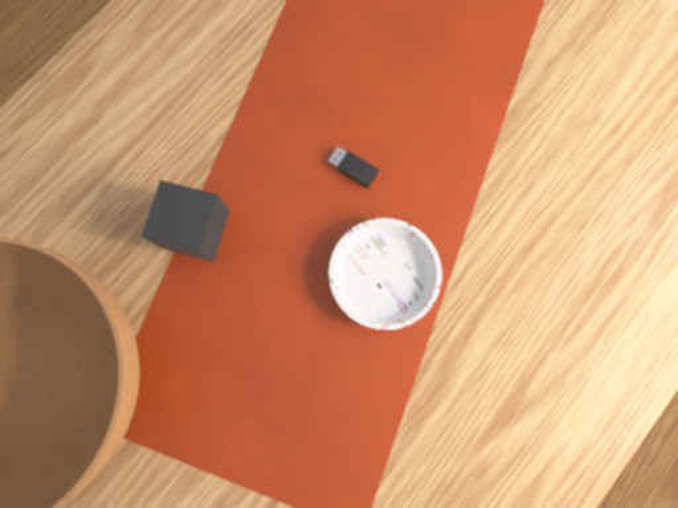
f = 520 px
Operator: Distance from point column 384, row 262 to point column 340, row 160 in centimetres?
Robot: 8.7
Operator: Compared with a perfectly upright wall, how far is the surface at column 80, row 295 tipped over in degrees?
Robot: 39
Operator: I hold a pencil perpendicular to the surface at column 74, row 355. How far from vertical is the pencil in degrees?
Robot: 0
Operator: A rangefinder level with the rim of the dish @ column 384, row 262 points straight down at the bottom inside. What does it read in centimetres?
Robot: 1.2
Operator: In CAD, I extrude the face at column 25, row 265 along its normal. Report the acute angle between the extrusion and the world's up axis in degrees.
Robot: 68
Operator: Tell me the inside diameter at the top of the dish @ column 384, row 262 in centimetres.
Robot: 7.6
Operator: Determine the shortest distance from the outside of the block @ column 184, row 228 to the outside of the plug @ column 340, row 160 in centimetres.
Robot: 8.6
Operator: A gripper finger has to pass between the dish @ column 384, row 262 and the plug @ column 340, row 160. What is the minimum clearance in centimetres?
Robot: 3.0
